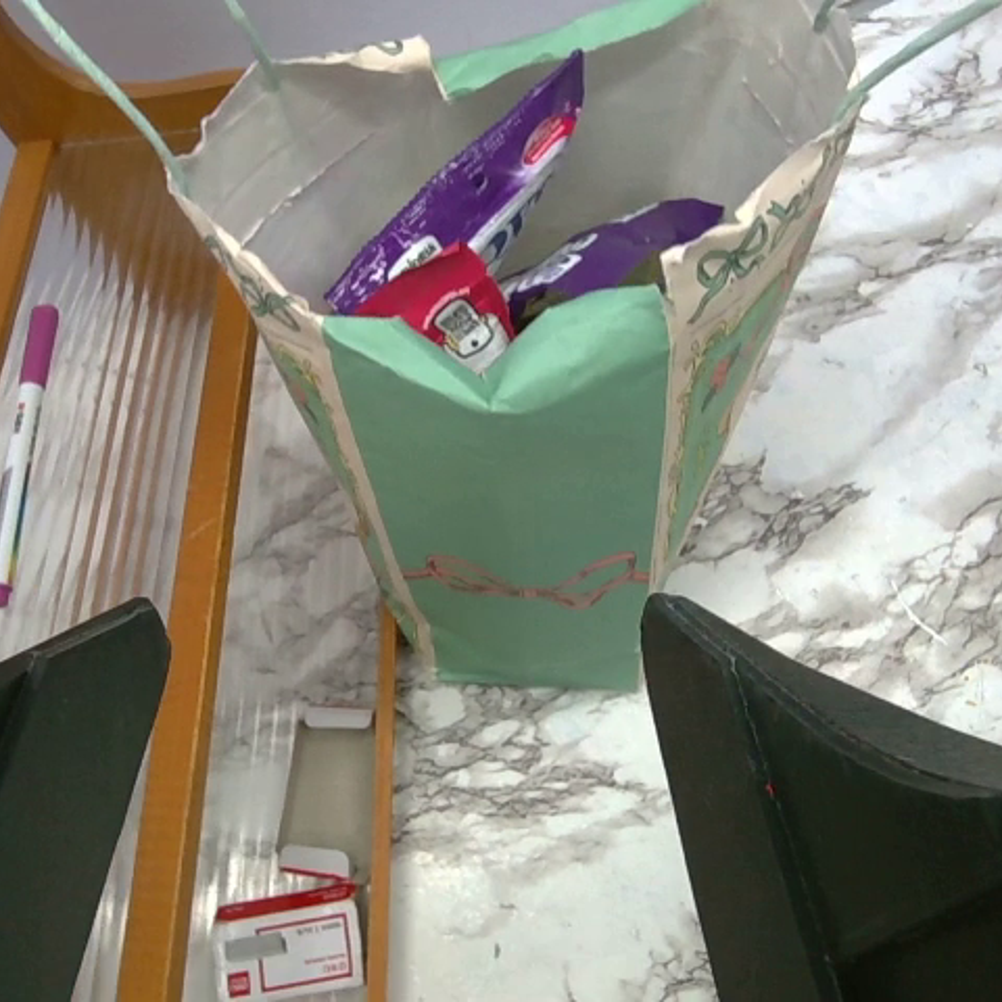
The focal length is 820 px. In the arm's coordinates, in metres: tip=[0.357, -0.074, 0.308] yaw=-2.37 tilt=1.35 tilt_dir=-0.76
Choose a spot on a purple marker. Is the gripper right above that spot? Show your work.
Purple marker: pixel (19, 447)
Where the gripper would land: (522, 811)
Offset right in the picture ≈ -0.192 m
Offset up in the picture ≈ 0.128 m
Picture right, in the arm's axes = (cos(yaw), sin(yaw)) = (cos(-2.37), sin(-2.37)) = (-0.717, -0.697)
Picture up, in the arm's axes = (-sin(yaw), cos(yaw)) = (0.697, -0.717)
Move = offset right × picture right + offset up × picture up = -0.192 × (-0.717, -0.697) + 0.128 × (0.697, -0.717) = (0.227, 0.042) m
Goal = tip + move = (0.357, -0.074) + (0.227, 0.042) = (0.584, -0.032) m
Distance to move = √(0.227² + 0.042²) = 0.231 m
Lined up (within 0.02 m)? 0.231 ≥ 0.02, so no
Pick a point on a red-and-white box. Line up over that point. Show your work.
Red-and-white box: pixel (291, 950)
Where the gripper would land: (522, 811)
Offset right in the picture ≈ -0.107 m
Offset up in the picture ≈ -0.062 m
Picture right, in the arm's axes = (cos(yaw), sin(yaw)) = (cos(-2.37), sin(-2.37)) = (-0.717, -0.697)
Picture up, in the arm's axes = (-sin(yaw), cos(yaw)) = (0.697, -0.717)
Move = offset right × picture right + offset up × picture up = -0.107 × (-0.717, -0.697) + (-0.062) × (0.697, -0.717) = (0.034, 0.119) m
Goal = tip + move = (0.357, -0.074) + (0.034, 0.119) = (0.391, 0.045) m
Distance to move = √(0.034² + 0.119²) = 0.124 m
Already lined up (within 0.02 m)? 0.124 ≥ 0.02, so no
